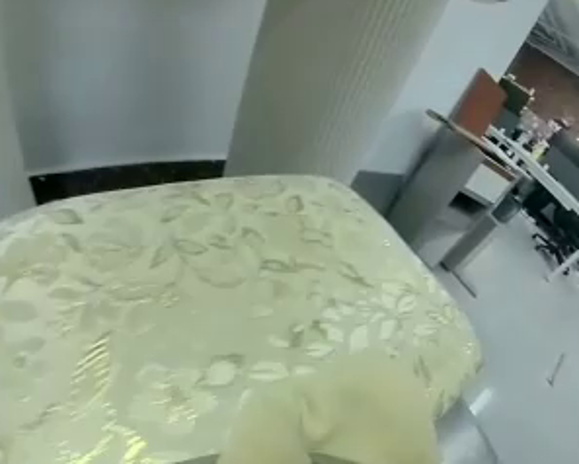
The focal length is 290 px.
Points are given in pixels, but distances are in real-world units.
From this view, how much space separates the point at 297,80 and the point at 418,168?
1286 mm

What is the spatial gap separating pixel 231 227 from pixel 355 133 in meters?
0.413

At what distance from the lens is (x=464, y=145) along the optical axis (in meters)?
1.239

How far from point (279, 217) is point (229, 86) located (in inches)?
29.26

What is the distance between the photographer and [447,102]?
1.340 meters

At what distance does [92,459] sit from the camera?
7.7 centimetres

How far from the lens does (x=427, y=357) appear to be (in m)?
0.176

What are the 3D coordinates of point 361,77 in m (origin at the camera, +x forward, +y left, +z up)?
(0.462, -0.114, 0.249)

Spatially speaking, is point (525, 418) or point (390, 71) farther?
point (525, 418)

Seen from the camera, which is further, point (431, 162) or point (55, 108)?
point (431, 162)

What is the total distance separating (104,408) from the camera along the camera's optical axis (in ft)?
0.304

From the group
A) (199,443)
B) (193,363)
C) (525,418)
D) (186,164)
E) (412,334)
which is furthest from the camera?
(525,418)

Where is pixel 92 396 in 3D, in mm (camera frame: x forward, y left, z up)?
(94, 84, -66)

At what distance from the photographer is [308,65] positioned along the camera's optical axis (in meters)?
0.456

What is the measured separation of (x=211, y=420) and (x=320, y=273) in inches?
4.66

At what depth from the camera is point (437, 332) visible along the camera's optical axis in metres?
0.198

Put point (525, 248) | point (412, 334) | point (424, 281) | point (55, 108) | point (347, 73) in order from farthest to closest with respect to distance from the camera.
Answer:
1. point (525, 248)
2. point (55, 108)
3. point (347, 73)
4. point (424, 281)
5. point (412, 334)

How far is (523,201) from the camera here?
369.8 cm

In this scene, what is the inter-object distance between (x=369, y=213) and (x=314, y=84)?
286mm

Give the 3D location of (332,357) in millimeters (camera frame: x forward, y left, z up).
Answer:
(150, -25, -68)

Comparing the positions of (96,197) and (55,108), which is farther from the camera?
(55,108)

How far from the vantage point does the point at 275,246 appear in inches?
7.95

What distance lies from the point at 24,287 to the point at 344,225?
231 millimetres
